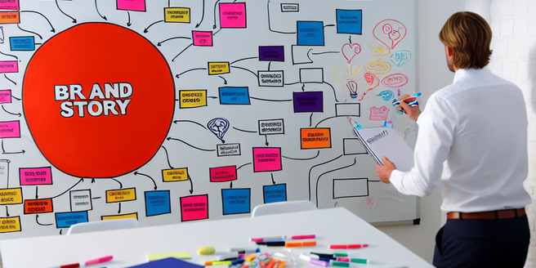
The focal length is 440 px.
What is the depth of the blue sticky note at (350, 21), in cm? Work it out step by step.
Opposite edges: (336, 21), (361, 21)
Actual size ≈ 15.9 cm
Size in pixels = 361 - 336 = 25 px
Distance from the camera = focal length · actual size / size in pixels = 440 · 15.9 / 25 = 279.8 cm
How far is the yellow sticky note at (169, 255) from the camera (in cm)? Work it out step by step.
Opposite edges: (147, 257), (190, 255)
Actual size ≈ 15.3 cm
Size in pixels = √((190 - 147)² + (257 - 255)²) = 43 px
Distance from the camera = focal length · actual size / size in pixels = 440 · 15.3 / 43 = 156.6 cm
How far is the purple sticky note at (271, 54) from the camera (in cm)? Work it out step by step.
Opposite edges: (258, 53), (284, 53)
Actual size ≈ 15.6 cm
Size in pixels = 284 - 258 = 26 px
Distance from the camera = focal length · actual size / size in pixels = 440 · 15.6 / 26 = 264.0 cm
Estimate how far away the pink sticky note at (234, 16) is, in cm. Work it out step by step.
Opposite edges: (219, 15), (246, 15)
Actual size ≈ 16.0 cm
Size in pixels = 246 - 219 = 27 px
Distance from the camera = focal length · actual size / size in pixels = 440 · 16.0 / 27 = 260.7 cm
